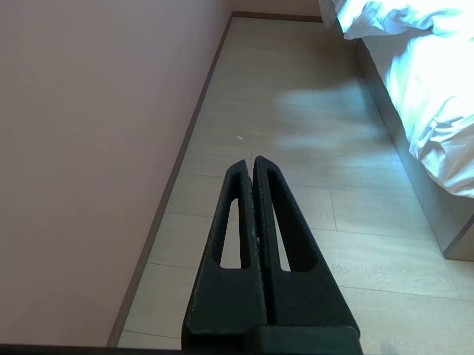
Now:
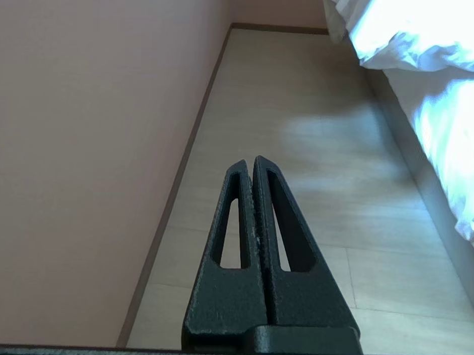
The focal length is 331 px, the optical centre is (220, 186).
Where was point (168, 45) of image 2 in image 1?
[181, 17]
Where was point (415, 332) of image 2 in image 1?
[384, 247]
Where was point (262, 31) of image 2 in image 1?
[261, 20]
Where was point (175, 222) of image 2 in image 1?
[186, 170]
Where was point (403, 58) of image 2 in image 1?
[373, 24]
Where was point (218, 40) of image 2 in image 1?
[221, 25]
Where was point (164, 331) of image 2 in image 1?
[179, 246]
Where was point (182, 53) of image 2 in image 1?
[191, 28]
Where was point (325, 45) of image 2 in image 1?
[319, 30]
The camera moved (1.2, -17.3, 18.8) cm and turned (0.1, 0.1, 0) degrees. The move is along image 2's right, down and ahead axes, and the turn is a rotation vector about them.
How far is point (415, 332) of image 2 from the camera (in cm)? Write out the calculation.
Match in image 1: (384, 247)
Lens distortion: small
With the camera's turn undone = (384, 247) rotated by (-0.1, -0.1, 0) degrees = (383, 248)
Disparity in y = 248 - 332 = -84 px
Pixels from centre = 248 - 186 = 62 px
Depth = (focal length * move down - pixels from centre * move ahead) / disparity = (331 * (-17.3) - 62 * 18.8) / (-84) = (-5726.3 - 1165.6) / (-84) = -6891.9 / (-84) = 82.0 cm
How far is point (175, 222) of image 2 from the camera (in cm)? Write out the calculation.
Match in image 1: (186, 170)
Lens distortion: small
With the camera's turn undone = (186, 170) rotated by (-0.1, -0.1, 0) degrees = (185, 171)
Disparity in y = 171 - 222 = -51 px
Pixels from centre = 171 - 186 = -15 px
Depth = (focal length * move down - pixels from centre * move ahead) / disparity = (331 * (-17.3) - (-15) * 18.8) / (-51) = (-5726.3 - (-282)) / (-51) = -5444.3 / (-51) = 106.8 cm
